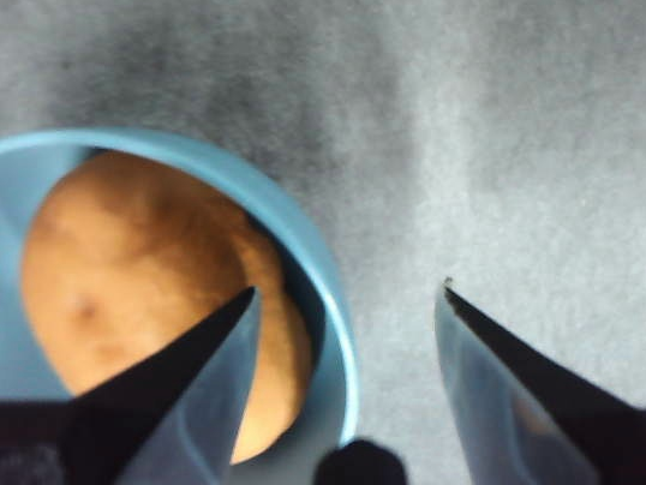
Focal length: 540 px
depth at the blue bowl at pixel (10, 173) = 0.128 meters
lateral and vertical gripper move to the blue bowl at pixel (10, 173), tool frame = left 0.081 meters; up 0.031 meters
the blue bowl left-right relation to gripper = left
